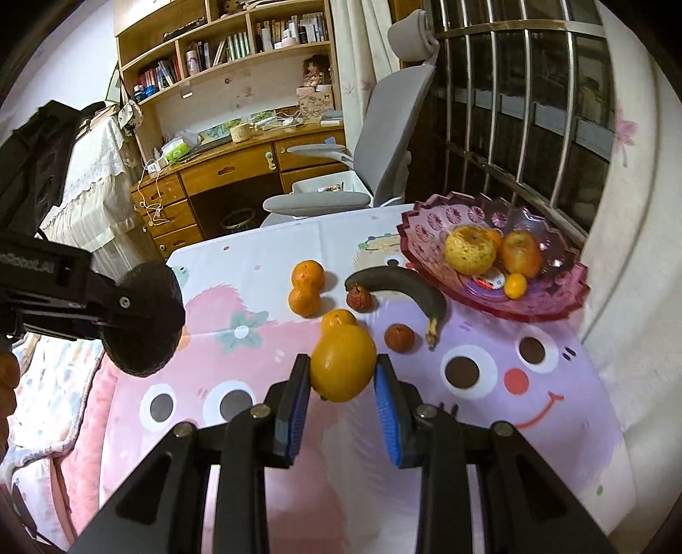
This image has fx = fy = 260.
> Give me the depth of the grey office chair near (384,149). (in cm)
60.2 cm from the camera.
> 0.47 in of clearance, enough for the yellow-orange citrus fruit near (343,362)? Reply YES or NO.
NO
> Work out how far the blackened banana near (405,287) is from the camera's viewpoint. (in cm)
I'd estimate 32.1 cm.
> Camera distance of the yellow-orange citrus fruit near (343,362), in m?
Around 0.107 m.
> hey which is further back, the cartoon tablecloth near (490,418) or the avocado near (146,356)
The cartoon tablecloth is farther.
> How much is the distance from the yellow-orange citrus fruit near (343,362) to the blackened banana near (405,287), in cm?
Best guess: 23.1 cm.
